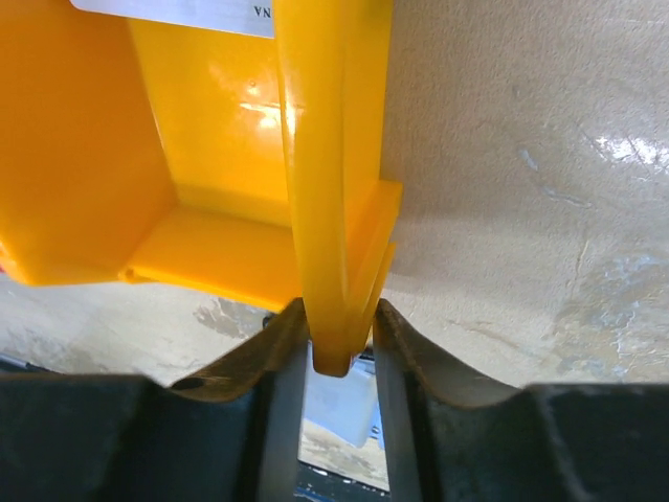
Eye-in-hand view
- the surface at (25,78) or the yellow bin at (209,157) nearer to camera
- The surface at (25,78).
- Which is closest to the camera between the surface at (511,241) and the surface at (623,220)?
- The surface at (623,220).
- Which one is closer up, the surface at (283,251) or the surface at (562,440)?
- The surface at (562,440).
- Calculate the distance from the surface at (283,251) to the surface at (623,220).
- ~13 centimetres.
